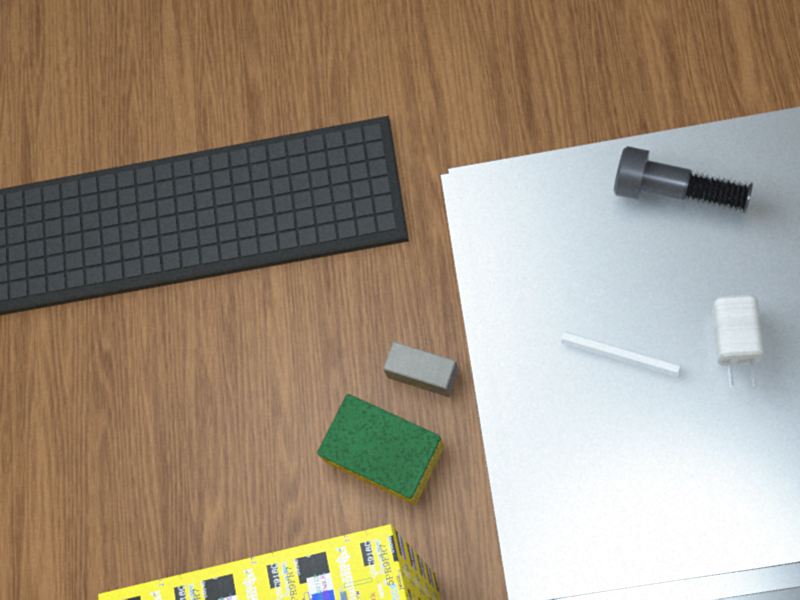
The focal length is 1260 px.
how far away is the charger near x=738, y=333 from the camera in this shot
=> 0.72m
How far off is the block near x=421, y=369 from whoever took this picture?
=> 1.12m
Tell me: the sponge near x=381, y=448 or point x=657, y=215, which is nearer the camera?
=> point x=657, y=215
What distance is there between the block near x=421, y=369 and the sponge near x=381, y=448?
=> 0.08m
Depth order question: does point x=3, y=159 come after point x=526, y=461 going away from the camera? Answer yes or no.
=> yes
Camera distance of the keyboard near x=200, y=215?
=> 1.22m
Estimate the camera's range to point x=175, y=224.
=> 1.22m
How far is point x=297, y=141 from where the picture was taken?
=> 1.23m
